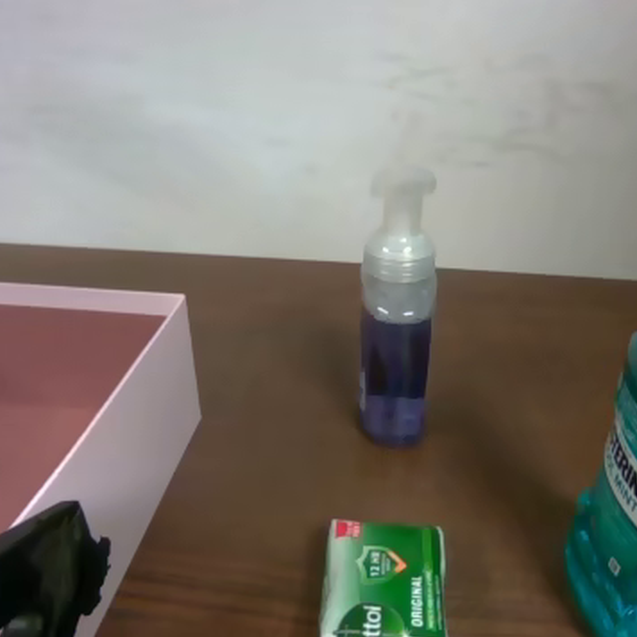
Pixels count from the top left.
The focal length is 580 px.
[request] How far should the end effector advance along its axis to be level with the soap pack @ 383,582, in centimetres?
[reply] 10.7
